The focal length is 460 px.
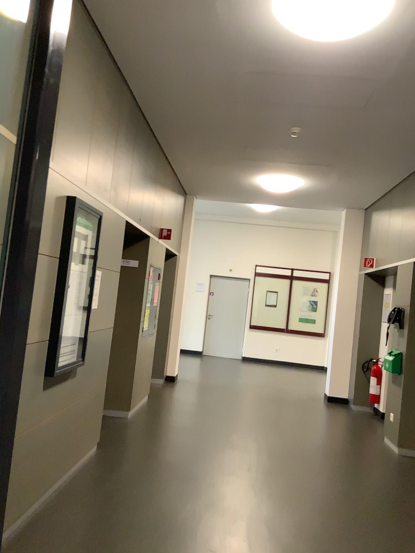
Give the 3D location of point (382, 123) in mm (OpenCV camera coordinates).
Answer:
(1492, -1301, 3949)

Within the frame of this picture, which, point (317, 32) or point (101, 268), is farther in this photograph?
point (101, 268)

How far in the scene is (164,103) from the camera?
4.03 m

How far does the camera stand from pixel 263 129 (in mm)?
4344

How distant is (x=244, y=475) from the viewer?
381cm

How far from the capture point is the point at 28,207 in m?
1.24

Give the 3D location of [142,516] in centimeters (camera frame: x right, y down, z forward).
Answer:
(-42, 154, 294)

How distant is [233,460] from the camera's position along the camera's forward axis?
4141mm

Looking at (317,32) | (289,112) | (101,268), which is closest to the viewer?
(317,32)

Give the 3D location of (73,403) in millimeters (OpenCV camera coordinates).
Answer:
(-978, 936, 3342)

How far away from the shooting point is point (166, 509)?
3.07m

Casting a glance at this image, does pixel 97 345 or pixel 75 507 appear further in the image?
pixel 97 345

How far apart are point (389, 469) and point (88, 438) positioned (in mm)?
2828

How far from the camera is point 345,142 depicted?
14.6 feet

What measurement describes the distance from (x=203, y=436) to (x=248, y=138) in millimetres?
3060

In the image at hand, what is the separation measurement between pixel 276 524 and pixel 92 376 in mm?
1735

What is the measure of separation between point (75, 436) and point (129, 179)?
2248 mm

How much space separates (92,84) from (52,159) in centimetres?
74

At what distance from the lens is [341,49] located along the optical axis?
2.92 meters

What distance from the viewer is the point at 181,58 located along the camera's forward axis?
3250mm

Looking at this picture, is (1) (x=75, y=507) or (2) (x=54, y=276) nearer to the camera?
(2) (x=54, y=276)

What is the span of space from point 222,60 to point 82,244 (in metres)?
1.61

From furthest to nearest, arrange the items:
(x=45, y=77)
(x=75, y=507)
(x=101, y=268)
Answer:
(x=101, y=268) > (x=75, y=507) > (x=45, y=77)
